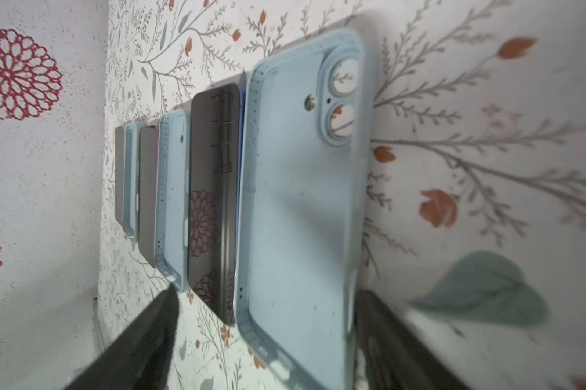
Report the horizontal and vertical correction that brings the gripper in line with the soft pale-blue silicone case at (303, 171).
right 17mm, up 30mm
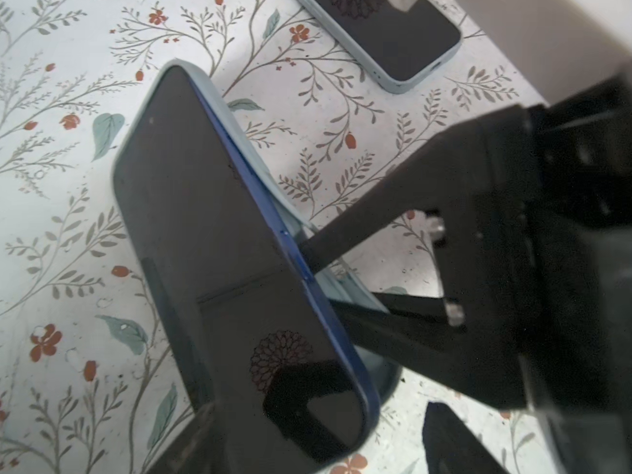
Report the horizontal and vertical correction that brings the gripper in line with the phone at (401, 44).
right 52mm, up 98mm
